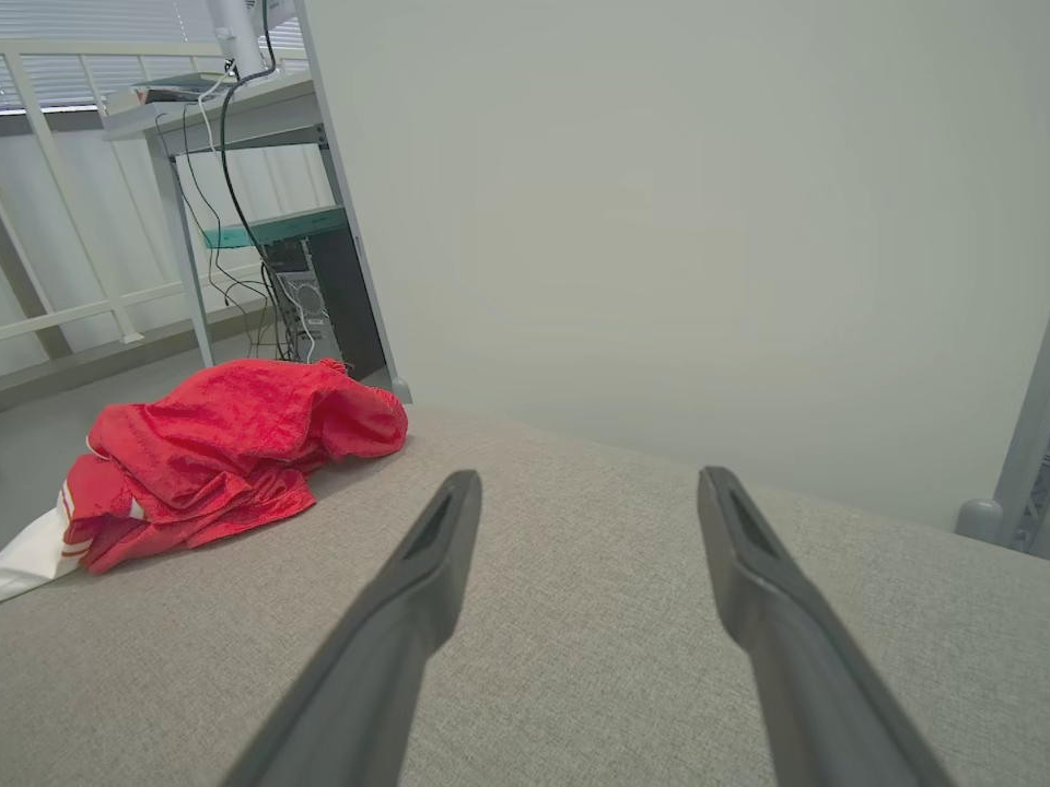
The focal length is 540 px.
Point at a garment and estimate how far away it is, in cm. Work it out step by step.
Position in the image: (222, 459)
Edges: (150, 405), (195, 545)
Span in the image = sqrt((195 - 150)^2 + (545 - 405)^2) = 147 px
Physical span: about 11.1 cm
Distance = focal length * physical span / span in the image = 540 * 11.1 / 147 = 40.8 cm
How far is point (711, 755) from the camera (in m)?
0.22
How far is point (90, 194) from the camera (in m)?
1.73
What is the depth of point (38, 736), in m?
0.27
